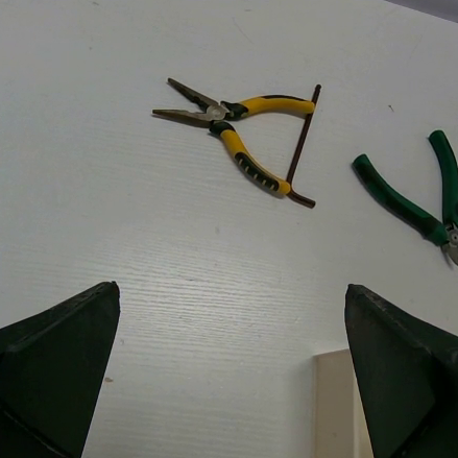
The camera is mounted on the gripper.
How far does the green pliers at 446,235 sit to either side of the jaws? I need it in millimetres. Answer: Right 209 millimetres.
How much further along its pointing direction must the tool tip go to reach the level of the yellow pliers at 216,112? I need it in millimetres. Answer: Roughly 274 millimetres.
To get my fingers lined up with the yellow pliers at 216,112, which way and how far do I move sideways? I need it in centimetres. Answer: Left 2.4 centimetres.
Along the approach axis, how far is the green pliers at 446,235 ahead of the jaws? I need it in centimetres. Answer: Roughly 19.2 centimetres.
